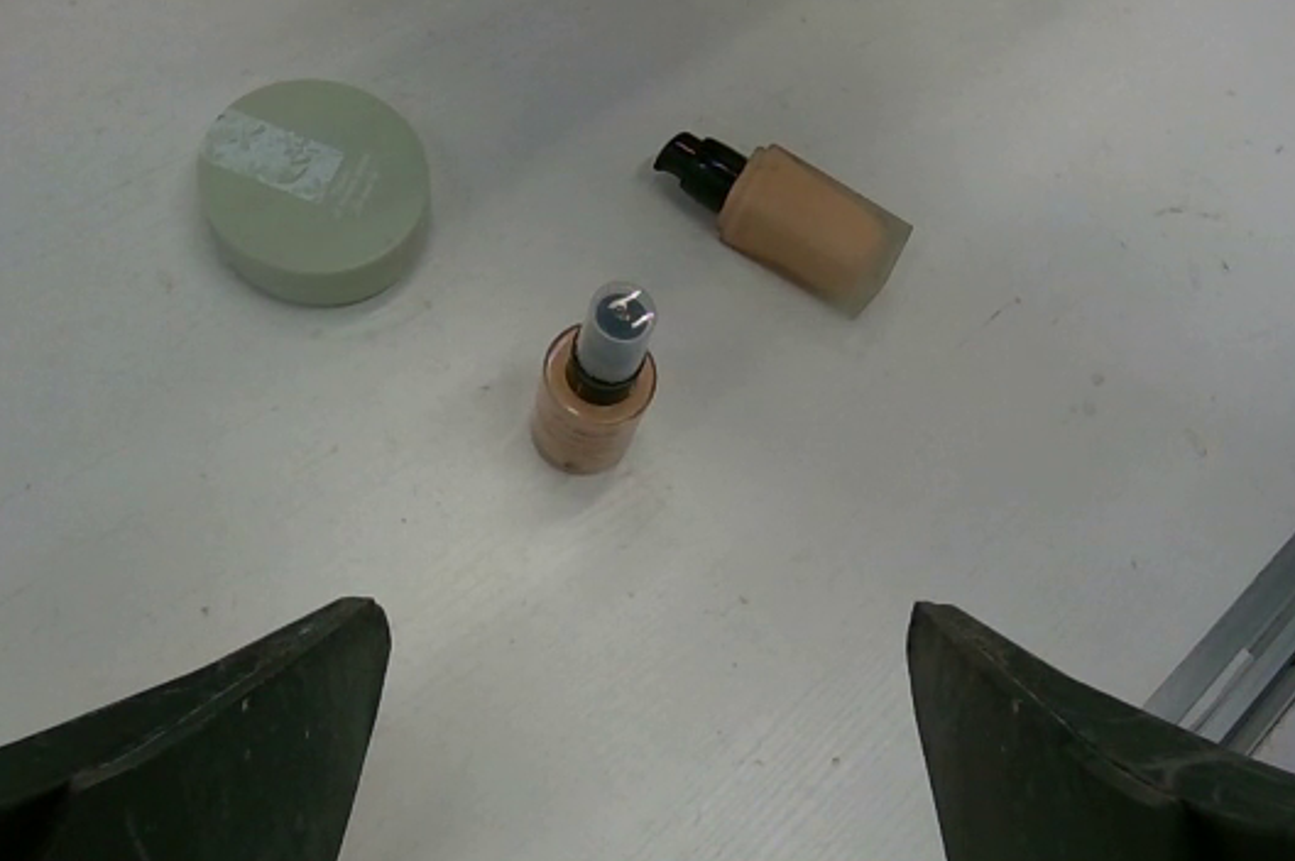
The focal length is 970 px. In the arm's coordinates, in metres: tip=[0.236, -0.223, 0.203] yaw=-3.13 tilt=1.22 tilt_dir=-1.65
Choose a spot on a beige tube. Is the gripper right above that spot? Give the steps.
Beige tube: pixel (806, 223)
Where the gripper would land: (532, 737)
Error right in the picture ~ 0.090 m
Error up in the picture ~ 0.191 m
Picture right, in the arm's axes = (cos(yaw), sin(yaw)) = (cos(-3.13), sin(-3.13)) = (-1.000, -0.012)
Picture up, in the arm's axes = (-sin(yaw), cos(yaw)) = (0.012, -1.000)
Move = error right * picture right + error up * picture up = 0.090 * (-1.000, -0.012) + 0.191 * (0.012, -1.000) = (-0.088, -0.192) m
Goal = tip + move = (0.236, -0.223) + (-0.088, -0.192) = (0.148, -0.415) m
Length of the move = sqrt((-0.088)**2 + (-0.192)**2) = 0.211 m
Lined up (within 0.02 m)? 0.211 >= 0.02, so no
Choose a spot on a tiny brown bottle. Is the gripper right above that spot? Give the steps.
Tiny brown bottle: pixel (600, 387)
Where the gripper would land: (532, 737)
Error right in the picture ~ 0.010 m
Error up in the picture ~ 0.099 m
Picture right, in the arm's axes = (cos(yaw), sin(yaw)) = (cos(-3.13), sin(-3.13)) = (-1.000, -0.012)
Picture up, in the arm's axes = (-sin(yaw), cos(yaw)) = (0.012, -1.000)
Move = error right * picture right + error up * picture up = 0.010 * (-1.000, -0.012) + 0.099 * (0.012, -1.000) = (-0.009, -0.099) m
Goal = tip + move = (0.236, -0.223) + (-0.009, -0.099) = (0.227, -0.322) m
Length of the move = sqrt((-0.009)**2 + (-0.099)**2) = 0.099 m
Lined up (within 0.02 m)? 0.099 >= 0.02, so no
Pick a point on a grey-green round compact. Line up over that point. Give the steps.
Grey-green round compact: pixel (317, 192)
Where the gripper would land: (532, 737)
Error right in the picture ~ -0.086 m
Error up in the picture ~ 0.177 m
Picture right, in the arm's axes = (cos(yaw), sin(yaw)) = (cos(-3.13), sin(-3.13)) = (-1.000, -0.012)
Picture up, in the arm's axes = (-sin(yaw), cos(yaw)) = (0.012, -1.000)
Move = error right * picture right + error up * picture up = -0.086 * (-1.000, -0.012) + 0.177 * (0.012, -1.000) = (0.088, -0.176) m
Goal = tip + move = (0.236, -0.223) + (0.088, -0.176) = (0.324, -0.399) m
Length of the move = sqrt(0.088**2 + (-0.176)**2) = 0.197 m
Already lined up (within 0.02 m)? 0.197 >= 0.02, so no
